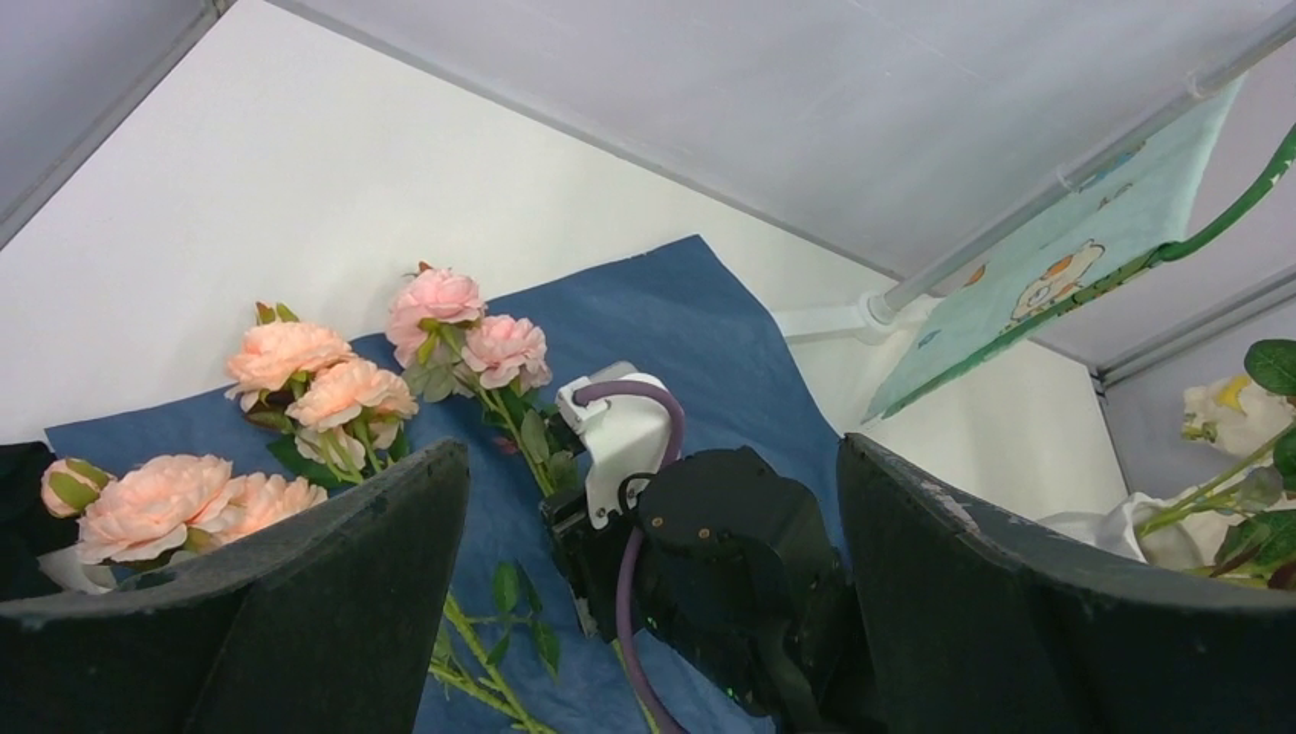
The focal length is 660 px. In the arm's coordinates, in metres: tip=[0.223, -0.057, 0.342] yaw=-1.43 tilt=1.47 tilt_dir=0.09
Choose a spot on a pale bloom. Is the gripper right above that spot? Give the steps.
Pale bloom: at (168, 497)
Where the gripper would land: (429, 669)
Gap right in the image ~ -0.145 m
Gap up in the image ~ 0.058 m
Image right, in the arm's axes = (cos(yaw), sin(yaw)) = (cos(-1.43), sin(-1.43)) = (0.140, -0.990)
Image up, in the arm's axes = (-sin(yaw), cos(yaw)) = (0.990, 0.140)
Move = gap right * image right + gap up * image up = -0.145 * (0.140, -0.990) + 0.058 * (0.990, 0.140) = (0.037, 0.152) m
Goal = tip + move = (0.223, -0.057) + (0.037, 0.152) = (0.260, 0.095) m
Length of the move = sqrt(0.037**2 + 0.152**2) = 0.156 m
Lined up (within 0.02 m)? 0.156 >= 0.02, so no
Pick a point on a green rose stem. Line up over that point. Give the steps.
Green rose stem: at (1185, 508)
Where the gripper would land: (429, 669)
Gap right in the image ~ 0.388 m
Gap up in the image ~ 0.074 m
Image right, in the arm's axes = (cos(yaw), sin(yaw)) = (cos(-1.43), sin(-1.43)) = (0.140, -0.990)
Image up, in the arm's axes = (-sin(yaw), cos(yaw)) = (0.990, 0.140)
Move = gap right * image right + gap up * image up = 0.388 * (0.140, -0.990) + 0.074 * (0.990, 0.140) = (0.128, -0.374) m
Goal = tip + move = (0.223, -0.057) + (0.128, -0.374) = (0.351, -0.431) m
Length of the move = sqrt(0.128**2 + (-0.374)**2) = 0.395 m
Lined up before the move (within 0.02 m)? 0.395 >= 0.02, so no
